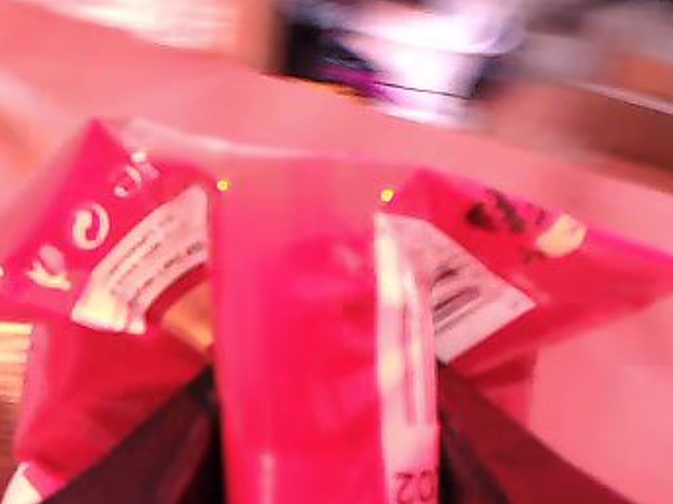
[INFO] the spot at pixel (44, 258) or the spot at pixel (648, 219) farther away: spot at pixel (648, 219)
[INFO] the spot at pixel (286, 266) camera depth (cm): 10
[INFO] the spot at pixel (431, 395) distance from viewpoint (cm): 11
